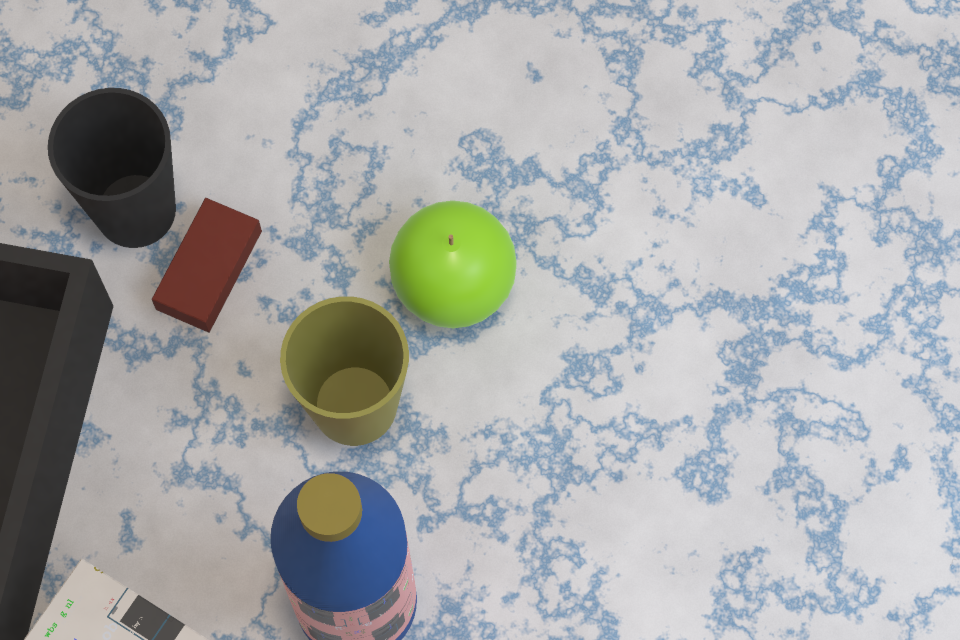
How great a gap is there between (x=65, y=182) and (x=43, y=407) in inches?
4.84

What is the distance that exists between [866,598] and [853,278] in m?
0.19

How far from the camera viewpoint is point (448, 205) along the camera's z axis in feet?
4.41

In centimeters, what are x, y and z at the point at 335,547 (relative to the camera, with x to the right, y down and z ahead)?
(-6.9, 10.9, 115.4)

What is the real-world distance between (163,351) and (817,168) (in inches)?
15.48

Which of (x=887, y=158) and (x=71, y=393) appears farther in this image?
(x=887, y=158)

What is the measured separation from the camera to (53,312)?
1383mm

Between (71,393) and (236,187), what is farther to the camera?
(236,187)

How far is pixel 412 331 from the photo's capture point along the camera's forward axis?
4.525 ft

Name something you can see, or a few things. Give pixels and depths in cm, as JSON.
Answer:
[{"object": "block", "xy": [207, 265], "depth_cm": 137.4}]

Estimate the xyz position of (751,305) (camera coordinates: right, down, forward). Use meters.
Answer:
(0.155, -0.008, 1.381)

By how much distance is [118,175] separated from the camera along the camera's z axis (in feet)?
4.61

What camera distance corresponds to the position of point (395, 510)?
3.911ft

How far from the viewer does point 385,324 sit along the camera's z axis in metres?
1.30

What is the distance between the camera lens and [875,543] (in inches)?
52.53

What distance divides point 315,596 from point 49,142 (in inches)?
12.17

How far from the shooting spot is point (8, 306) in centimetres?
138.5
